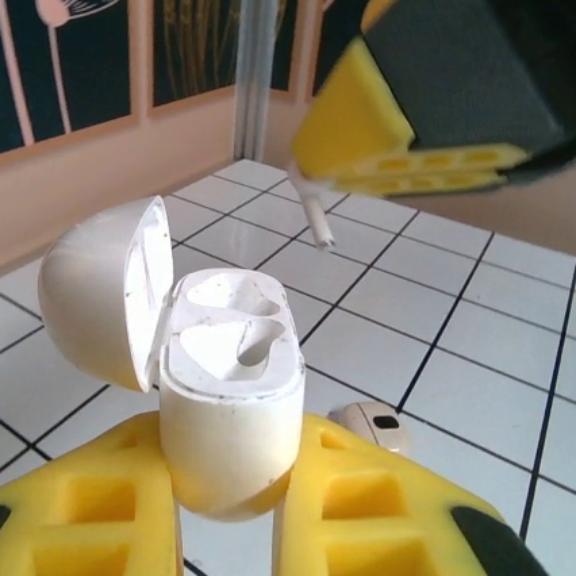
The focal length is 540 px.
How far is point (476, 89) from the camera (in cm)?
13.8
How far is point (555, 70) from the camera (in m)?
0.14
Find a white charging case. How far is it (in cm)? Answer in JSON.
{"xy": [231, 400], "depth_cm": 6.5}
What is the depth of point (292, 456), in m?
0.07
